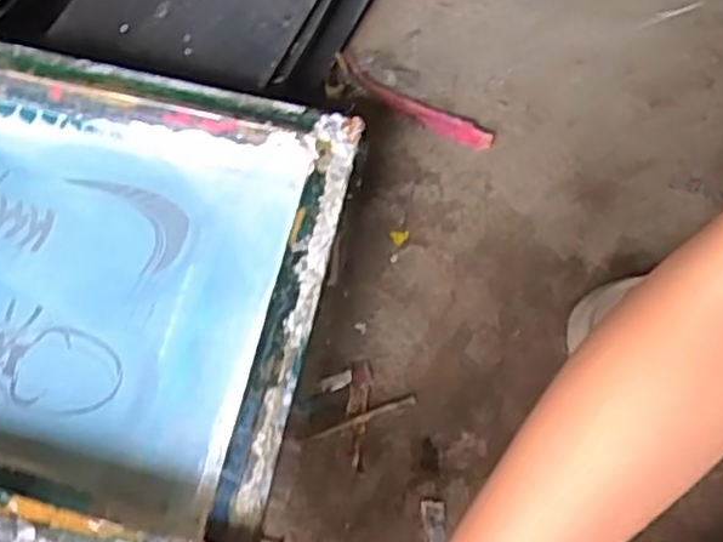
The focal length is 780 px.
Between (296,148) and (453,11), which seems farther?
(453,11)

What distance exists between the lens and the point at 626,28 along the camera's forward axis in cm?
81.1

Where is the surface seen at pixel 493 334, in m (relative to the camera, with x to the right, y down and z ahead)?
(0.097, 0.047, 0.615)

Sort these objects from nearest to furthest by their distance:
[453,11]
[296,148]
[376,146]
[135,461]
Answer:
1. [135,461]
2. [296,148]
3. [376,146]
4. [453,11]

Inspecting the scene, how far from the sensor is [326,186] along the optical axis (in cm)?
55.8

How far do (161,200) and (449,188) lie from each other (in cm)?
24.7

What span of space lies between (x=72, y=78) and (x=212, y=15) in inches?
6.38

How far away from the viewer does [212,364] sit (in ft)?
1.68

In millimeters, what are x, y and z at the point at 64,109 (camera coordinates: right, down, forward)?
(-237, -129, 598)

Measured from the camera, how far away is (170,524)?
46.5cm

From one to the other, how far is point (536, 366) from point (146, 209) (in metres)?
0.31

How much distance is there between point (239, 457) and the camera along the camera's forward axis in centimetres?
45.3

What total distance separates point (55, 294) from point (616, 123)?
51.9cm

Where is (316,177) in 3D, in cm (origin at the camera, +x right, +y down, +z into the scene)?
(-3.4, -6.7, 56.2)

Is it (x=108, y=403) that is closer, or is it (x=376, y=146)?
(x=108, y=403)

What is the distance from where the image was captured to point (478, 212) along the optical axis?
66.8cm

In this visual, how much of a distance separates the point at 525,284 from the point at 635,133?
8.16 inches

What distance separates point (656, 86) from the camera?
0.78 meters

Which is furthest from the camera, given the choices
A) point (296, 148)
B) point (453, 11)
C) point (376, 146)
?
point (453, 11)

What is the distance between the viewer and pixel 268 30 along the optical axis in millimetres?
680

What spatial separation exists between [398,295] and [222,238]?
0.15 metres

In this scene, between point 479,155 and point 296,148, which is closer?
point 296,148

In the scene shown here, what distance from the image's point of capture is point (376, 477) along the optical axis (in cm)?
55.3
